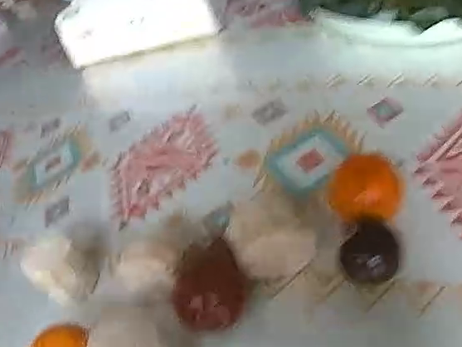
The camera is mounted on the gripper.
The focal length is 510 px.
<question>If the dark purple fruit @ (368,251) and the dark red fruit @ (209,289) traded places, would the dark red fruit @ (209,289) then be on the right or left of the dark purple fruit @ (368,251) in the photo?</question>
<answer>right</answer>
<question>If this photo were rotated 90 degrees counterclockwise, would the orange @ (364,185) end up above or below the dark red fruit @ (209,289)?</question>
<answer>above</answer>
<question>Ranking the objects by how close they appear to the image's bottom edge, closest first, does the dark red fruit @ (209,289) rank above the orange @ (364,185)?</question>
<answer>yes</answer>
